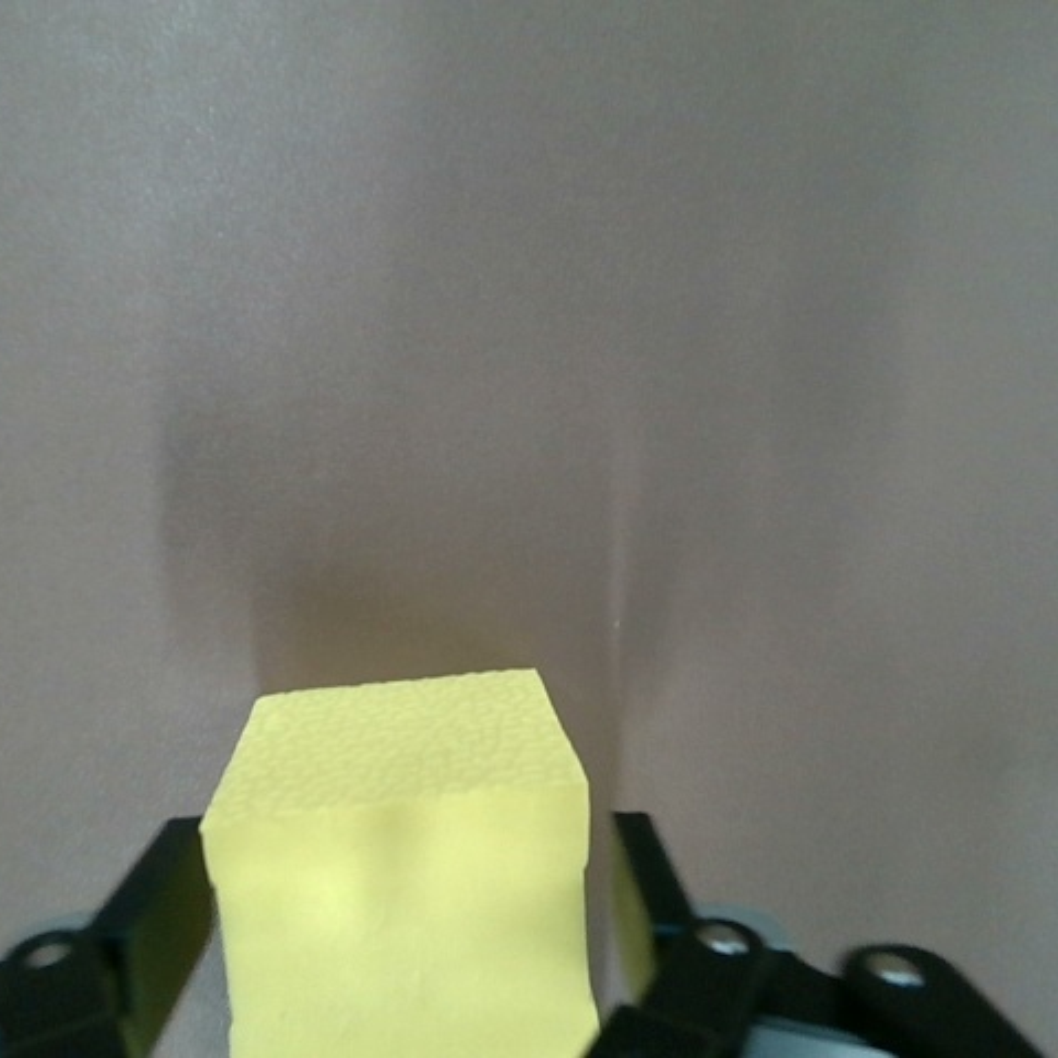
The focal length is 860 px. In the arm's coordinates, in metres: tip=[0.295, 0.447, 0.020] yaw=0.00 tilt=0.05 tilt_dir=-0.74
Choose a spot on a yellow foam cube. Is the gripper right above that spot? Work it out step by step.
Yellow foam cube: at (395, 827)
Spot straight below the gripper: (409, 843)
Gap right in the picture ≈ -0.001 m
Gap up in the picture ≈ 0.022 m
Picture right, in the arm's axes = (cos(yaw), sin(yaw)) = (cos(0.00), sin(0.00)) = (1.000, 0.000)
Picture up, in the arm's axes = (-sin(yaw), cos(yaw)) = (0.000, 1.000)
Move = gap right · picture right + gap up · picture up = -0.001 · (1.000, 0.000) + 0.022 · (0.000, 1.000) = (-0.001, 0.022) m
Goal = tip + move = (0.295, 0.447) + (-0.001, 0.022) = (0.294, 0.469) m
Length of the move = √((-0.001)² + 0.022²) = 0.022 m
Lined up (within 0.02 m)? 0.022 ≥ 0.02, so no
